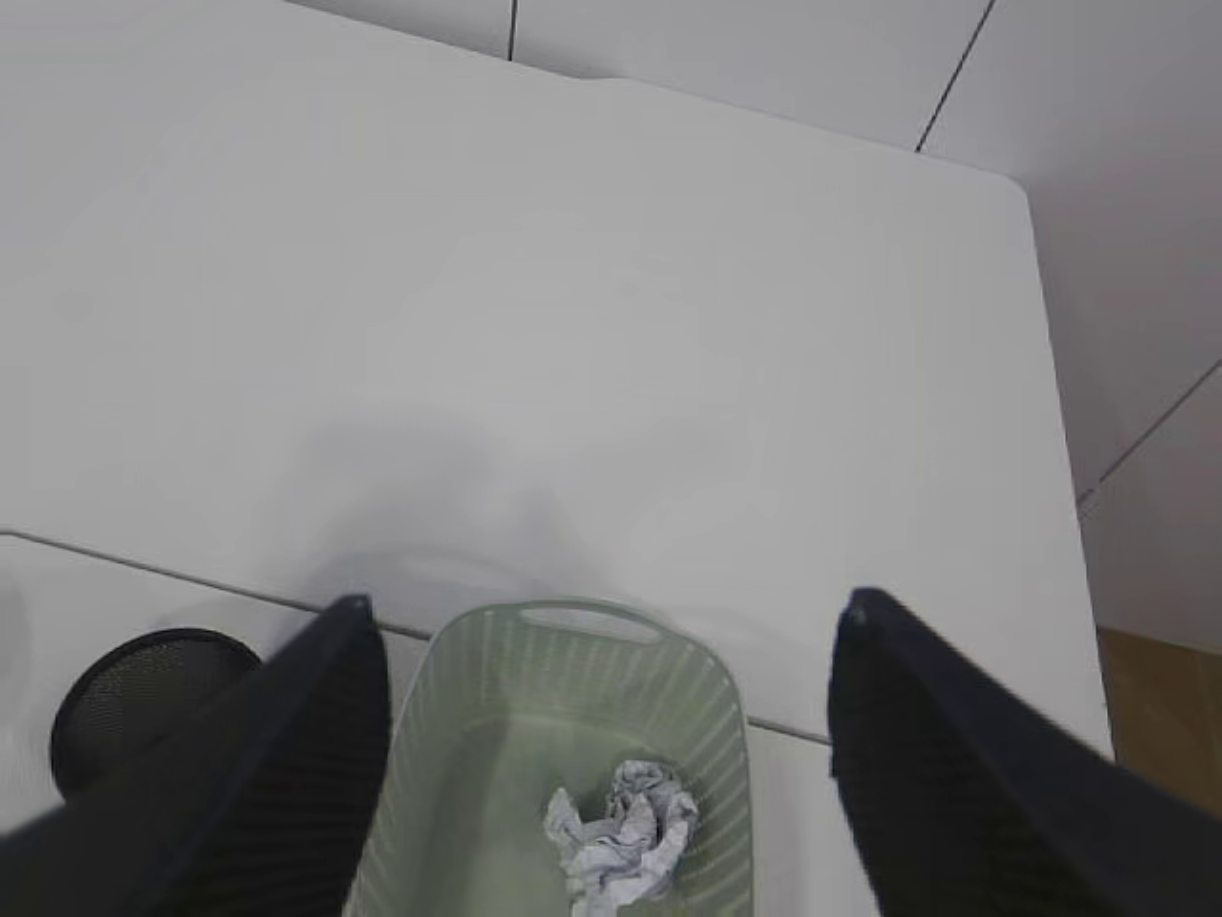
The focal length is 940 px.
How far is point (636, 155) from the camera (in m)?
0.818
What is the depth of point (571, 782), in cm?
47.8
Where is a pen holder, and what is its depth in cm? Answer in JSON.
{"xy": [134, 698], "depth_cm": 39.9}
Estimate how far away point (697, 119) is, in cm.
86.6
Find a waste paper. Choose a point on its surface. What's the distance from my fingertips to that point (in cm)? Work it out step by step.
Where the fingertips would meet: at (605, 617), depth ≈ 12.1 cm
Waste paper: at (621, 831), depth ≈ 41.2 cm
Forward = object depth - fingertip depth = 41.2 - 12.1 = 29.1 cm
Right of the fingertips ≈ 0.4 cm
Down from the fingertips ≈ 15.4 cm
Straight-line distance = √(forward² + right² + down²) = √(29.1² + 0.4² + 15.4²) = 32.9 cm
